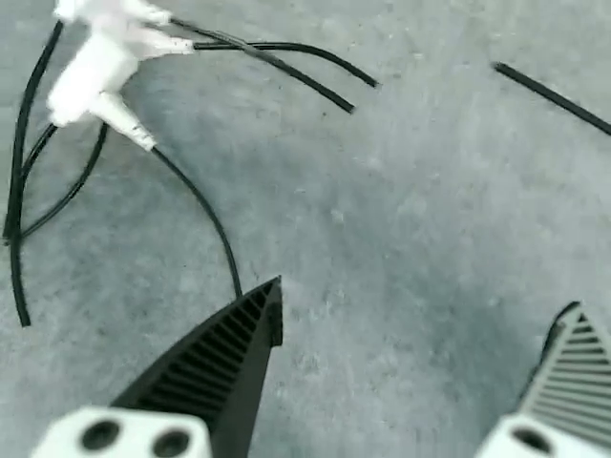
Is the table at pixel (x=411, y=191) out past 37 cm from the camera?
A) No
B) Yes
A
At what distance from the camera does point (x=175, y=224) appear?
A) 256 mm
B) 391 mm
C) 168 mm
A
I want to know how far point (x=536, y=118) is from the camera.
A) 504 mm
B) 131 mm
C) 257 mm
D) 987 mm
C
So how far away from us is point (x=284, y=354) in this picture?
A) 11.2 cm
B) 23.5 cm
B
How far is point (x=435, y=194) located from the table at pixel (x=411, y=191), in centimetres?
1.4 cm
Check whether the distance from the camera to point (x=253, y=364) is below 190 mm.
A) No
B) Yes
B
